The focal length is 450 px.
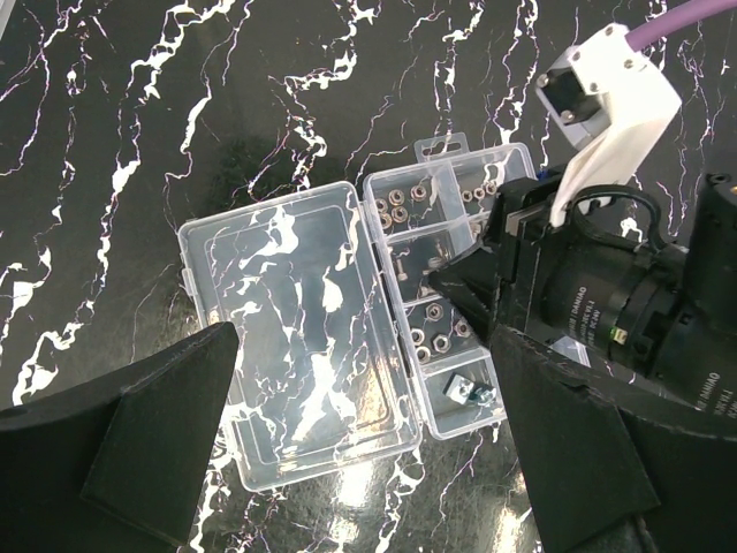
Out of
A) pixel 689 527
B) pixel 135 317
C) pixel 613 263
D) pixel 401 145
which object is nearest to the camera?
pixel 689 527

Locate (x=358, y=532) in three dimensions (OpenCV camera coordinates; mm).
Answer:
(-9, 193, 341)

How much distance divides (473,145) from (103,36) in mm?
305

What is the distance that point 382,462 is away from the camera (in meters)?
0.349

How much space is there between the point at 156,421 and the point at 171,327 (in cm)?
26.0

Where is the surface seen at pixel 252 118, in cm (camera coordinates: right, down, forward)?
(-9.3, -12.9, 35.4)

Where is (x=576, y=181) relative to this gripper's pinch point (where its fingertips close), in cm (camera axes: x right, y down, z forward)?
(9.5, -6.4, 5.2)

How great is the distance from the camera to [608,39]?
0.187m

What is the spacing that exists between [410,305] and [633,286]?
0.182 meters

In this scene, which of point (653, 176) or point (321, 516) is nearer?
point (321, 516)

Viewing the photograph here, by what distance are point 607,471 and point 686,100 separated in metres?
0.474

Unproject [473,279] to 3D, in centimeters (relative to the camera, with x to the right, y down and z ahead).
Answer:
(6.2, -0.1, 26.9)

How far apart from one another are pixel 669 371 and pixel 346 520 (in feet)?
0.843

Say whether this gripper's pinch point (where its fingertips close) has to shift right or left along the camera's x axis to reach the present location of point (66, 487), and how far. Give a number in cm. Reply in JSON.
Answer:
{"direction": "left", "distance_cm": 4.3}

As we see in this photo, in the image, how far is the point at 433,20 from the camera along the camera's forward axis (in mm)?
386

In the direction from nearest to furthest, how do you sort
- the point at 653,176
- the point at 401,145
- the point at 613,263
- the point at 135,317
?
the point at 613,263 → the point at 135,317 → the point at 401,145 → the point at 653,176

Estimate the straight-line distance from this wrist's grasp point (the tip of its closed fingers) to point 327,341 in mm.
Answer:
204

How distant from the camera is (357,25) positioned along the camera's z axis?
37.4cm

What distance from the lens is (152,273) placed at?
1.091 ft

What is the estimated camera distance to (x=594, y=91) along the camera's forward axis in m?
0.183

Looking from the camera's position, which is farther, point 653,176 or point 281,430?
point 653,176

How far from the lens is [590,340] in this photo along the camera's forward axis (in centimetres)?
21.0

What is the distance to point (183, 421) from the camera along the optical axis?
0.107 m

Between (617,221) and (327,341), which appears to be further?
(617,221)

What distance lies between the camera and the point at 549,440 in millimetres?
105

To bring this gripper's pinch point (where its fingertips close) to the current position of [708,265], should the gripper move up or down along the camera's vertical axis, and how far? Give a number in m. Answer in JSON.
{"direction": "up", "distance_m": 0.024}

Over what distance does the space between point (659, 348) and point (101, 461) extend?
0.651 ft
